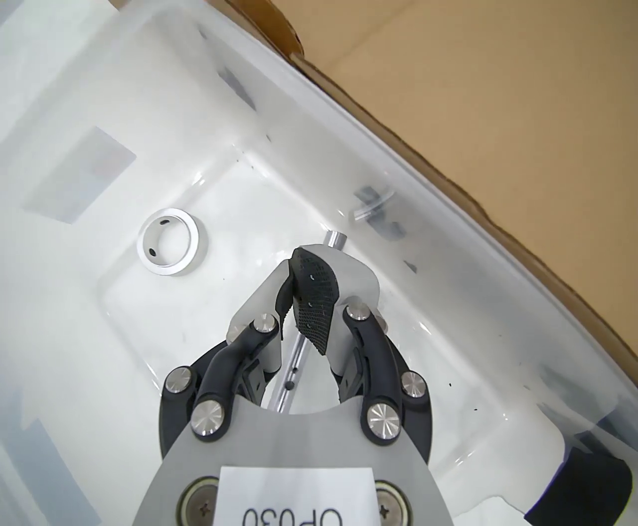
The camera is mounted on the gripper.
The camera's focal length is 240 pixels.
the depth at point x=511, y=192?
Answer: That's 10.5 cm.
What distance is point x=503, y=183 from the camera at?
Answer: 10.6 cm from the camera.
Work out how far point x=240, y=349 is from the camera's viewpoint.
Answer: Approximately 7.7 cm.
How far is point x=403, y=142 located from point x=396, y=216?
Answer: I'd say 5.1 cm.
